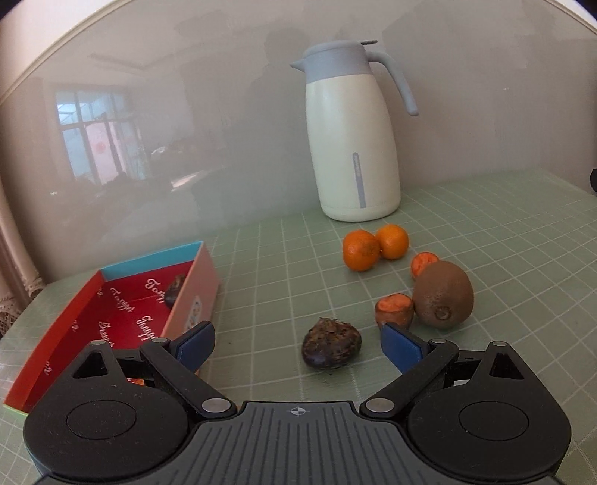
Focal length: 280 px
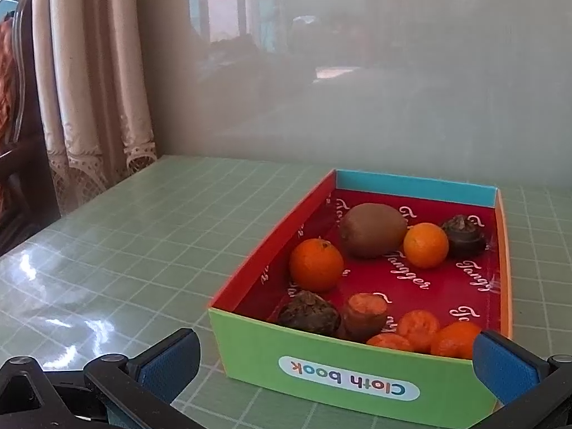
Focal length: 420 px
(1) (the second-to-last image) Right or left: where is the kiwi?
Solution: right
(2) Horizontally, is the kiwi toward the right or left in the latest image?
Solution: right
